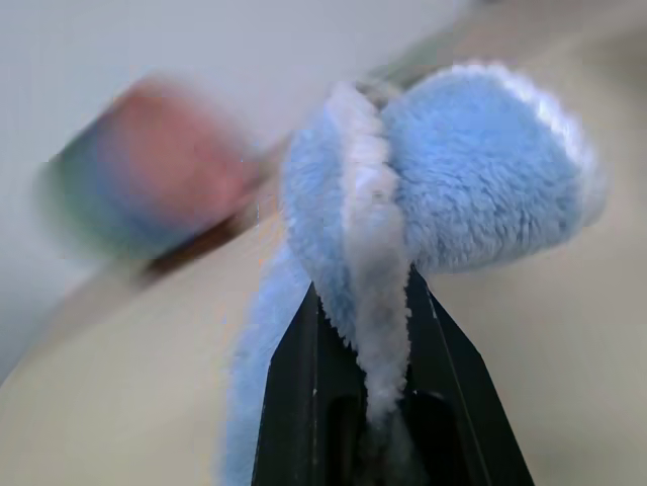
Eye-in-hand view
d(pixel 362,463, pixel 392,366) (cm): 1.6
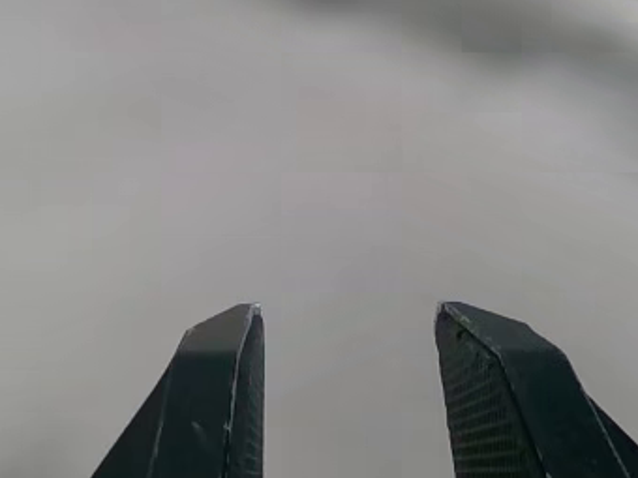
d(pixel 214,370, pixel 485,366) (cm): 2.9
